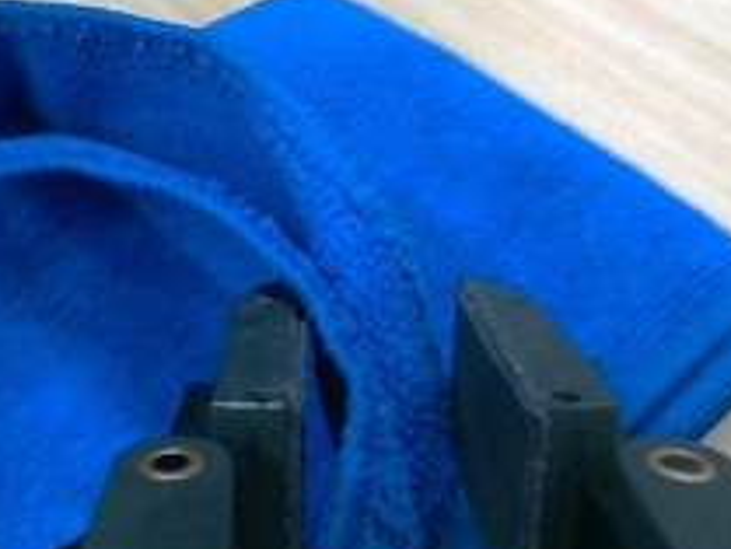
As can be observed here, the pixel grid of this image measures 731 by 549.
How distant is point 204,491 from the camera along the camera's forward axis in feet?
0.208

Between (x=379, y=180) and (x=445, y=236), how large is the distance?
0.85 inches

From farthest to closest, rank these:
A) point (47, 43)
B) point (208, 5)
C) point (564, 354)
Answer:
1. point (208, 5)
2. point (47, 43)
3. point (564, 354)

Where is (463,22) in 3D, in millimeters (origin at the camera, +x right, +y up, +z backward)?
(29, 76, -233)

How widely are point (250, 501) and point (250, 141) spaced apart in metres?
0.061

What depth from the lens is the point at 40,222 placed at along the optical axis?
0.528 feet

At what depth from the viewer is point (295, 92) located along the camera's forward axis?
0.618ft

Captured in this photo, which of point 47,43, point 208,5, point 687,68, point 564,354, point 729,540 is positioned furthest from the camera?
point 208,5

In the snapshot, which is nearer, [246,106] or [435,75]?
[246,106]

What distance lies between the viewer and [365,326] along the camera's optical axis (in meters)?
0.099

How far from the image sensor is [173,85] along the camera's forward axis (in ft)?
0.399

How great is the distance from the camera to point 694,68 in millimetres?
220

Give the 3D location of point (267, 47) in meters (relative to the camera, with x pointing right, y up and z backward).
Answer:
(-0.026, 0.059, -0.198)

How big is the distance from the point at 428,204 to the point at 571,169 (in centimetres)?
3.1

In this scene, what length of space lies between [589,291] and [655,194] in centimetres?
2.9

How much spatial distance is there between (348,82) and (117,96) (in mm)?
73

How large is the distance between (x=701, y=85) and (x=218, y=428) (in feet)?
0.623

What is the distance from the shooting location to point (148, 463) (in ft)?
0.219

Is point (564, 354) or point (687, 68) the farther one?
point (687, 68)

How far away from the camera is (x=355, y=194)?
0.353 ft

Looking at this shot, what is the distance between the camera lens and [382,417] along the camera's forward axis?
0.093 m

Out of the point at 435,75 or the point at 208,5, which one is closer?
the point at 435,75

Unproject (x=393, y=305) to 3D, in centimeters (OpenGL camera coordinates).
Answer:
(0.3, -0.4, -10.1)
